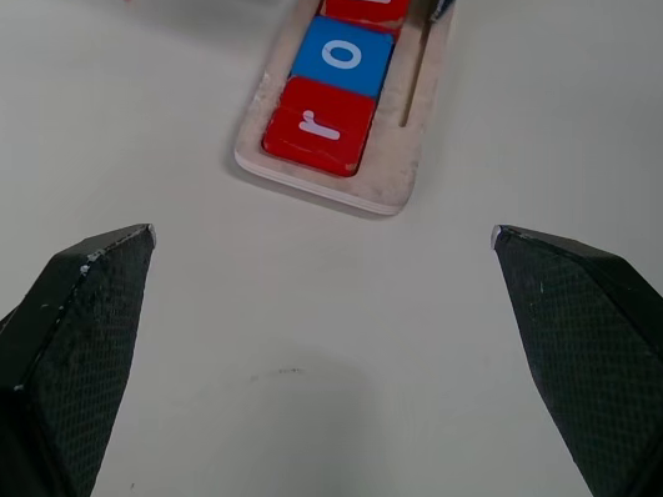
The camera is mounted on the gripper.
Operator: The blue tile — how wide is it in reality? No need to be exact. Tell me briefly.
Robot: Close to 3 cm.
